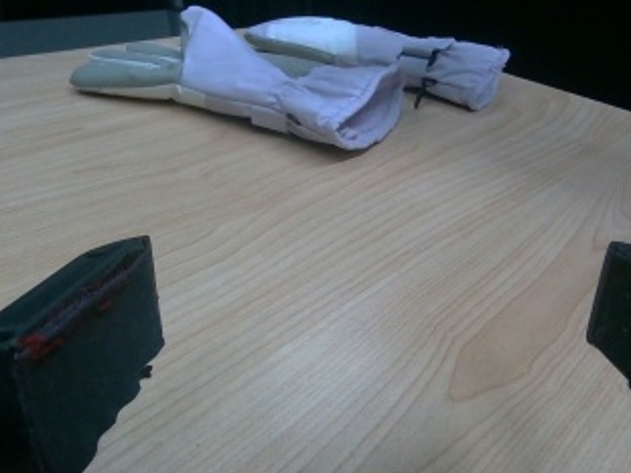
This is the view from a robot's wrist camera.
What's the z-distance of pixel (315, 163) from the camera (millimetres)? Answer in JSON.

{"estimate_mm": 276}

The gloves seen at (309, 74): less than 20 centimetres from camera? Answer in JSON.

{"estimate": false}

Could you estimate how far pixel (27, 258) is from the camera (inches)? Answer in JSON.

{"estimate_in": 7.6}

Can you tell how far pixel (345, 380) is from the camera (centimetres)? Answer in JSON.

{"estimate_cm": 15.0}

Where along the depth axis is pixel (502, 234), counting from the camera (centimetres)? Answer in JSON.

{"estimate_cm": 22.4}

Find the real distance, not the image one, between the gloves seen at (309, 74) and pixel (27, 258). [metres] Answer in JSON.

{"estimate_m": 0.217}

